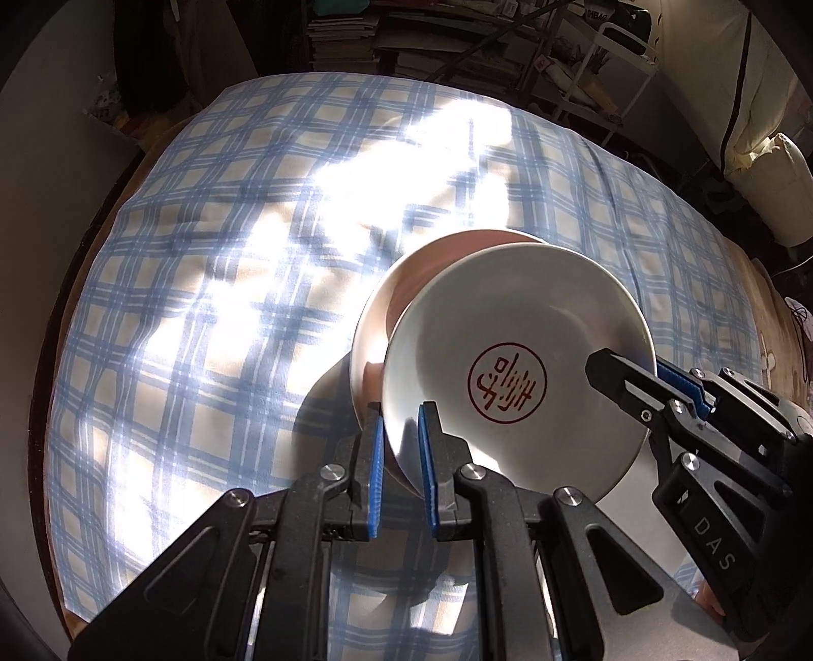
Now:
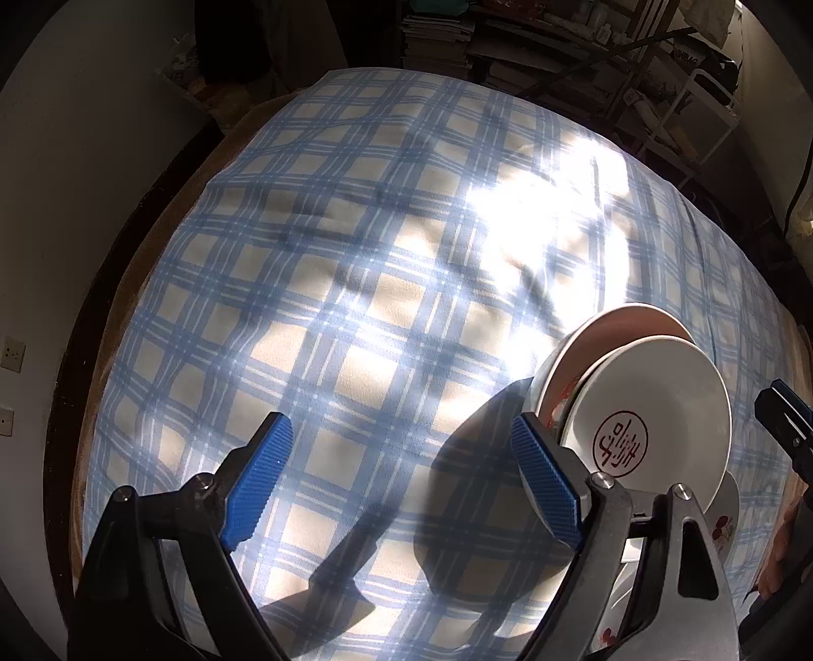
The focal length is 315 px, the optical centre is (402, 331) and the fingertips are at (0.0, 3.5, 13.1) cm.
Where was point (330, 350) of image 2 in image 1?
[201, 333]
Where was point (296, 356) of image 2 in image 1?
[178, 344]
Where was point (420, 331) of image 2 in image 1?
[272, 302]
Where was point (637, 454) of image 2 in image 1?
[534, 395]
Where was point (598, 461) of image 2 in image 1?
[478, 404]
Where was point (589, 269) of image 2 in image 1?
[454, 217]
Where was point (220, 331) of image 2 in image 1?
[127, 335]
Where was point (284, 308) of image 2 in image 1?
[169, 305]
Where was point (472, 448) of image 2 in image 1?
[332, 407]
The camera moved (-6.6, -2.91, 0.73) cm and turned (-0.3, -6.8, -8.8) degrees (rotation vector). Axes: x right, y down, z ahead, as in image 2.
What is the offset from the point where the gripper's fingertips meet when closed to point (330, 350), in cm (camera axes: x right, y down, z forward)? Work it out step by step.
Same point in image 1: (201, 333)
Lens distortion: too large to triangulate
Estimated depth ≈ 18.2 cm
Right of the camera ≈ -4.3 cm
Down from the camera ≈ 1.2 cm
Offset = (right, down, depth) - fingertips = (-4.3, 1.2, 18.2) - (0.0, 3.5, 13.1) = (-4.3, -2.3, 5.1) cm
Is that point where the fingertips would close? no
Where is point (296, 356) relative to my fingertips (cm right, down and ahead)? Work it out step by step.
Same point in image 1: (178, 344)
Lens distortion: too large to triangulate
Estimated depth ≈ 18.1 cm
Right of the camera ≈ -6.3 cm
Down from the camera ≈ 1.5 cm
Offset = (right, down, depth) - fingertips = (-6.3, 1.5, 18.1) - (0.0, 3.5, 13.1) = (-6.3, -2.0, 5.0) cm
Is that point where the fingertips would close? no
